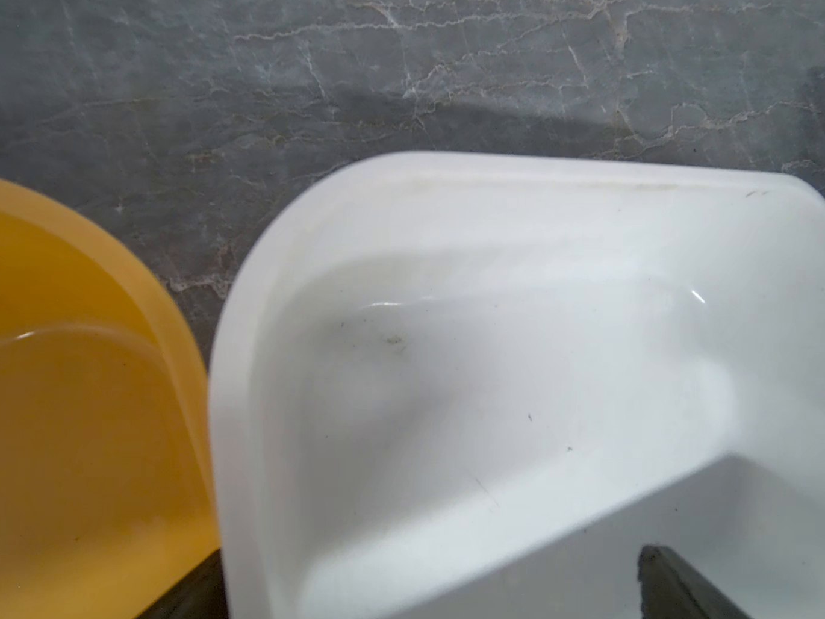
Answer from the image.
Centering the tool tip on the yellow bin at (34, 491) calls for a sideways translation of 119 mm to the left.
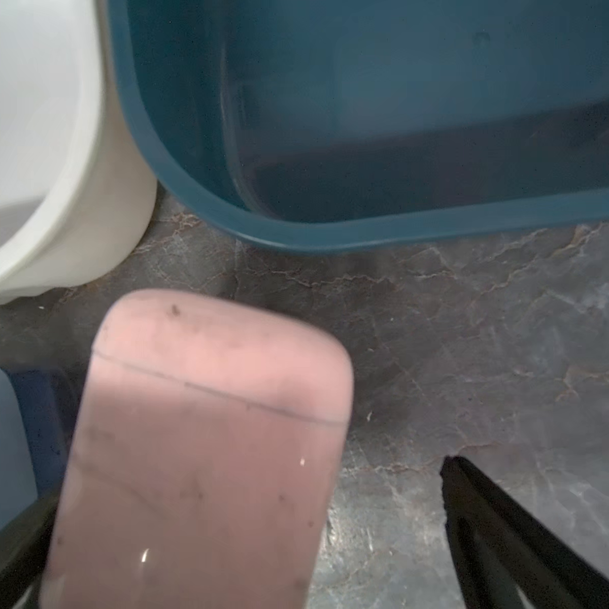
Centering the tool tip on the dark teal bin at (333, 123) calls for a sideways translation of 25 mm to the right.
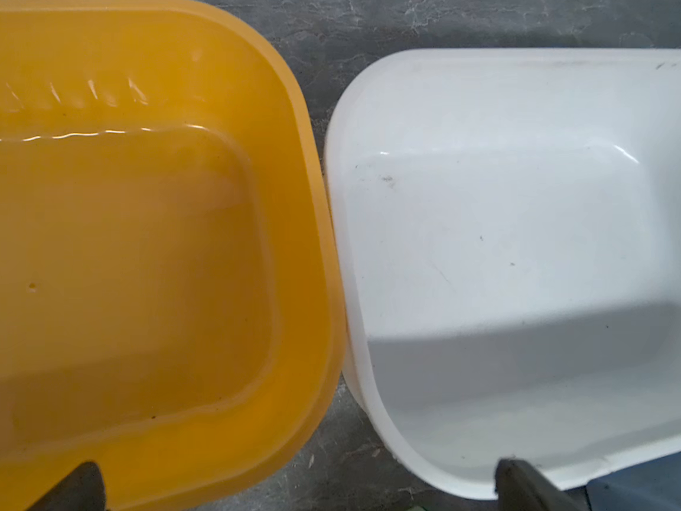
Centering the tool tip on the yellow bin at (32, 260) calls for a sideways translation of 119 mm to the left.
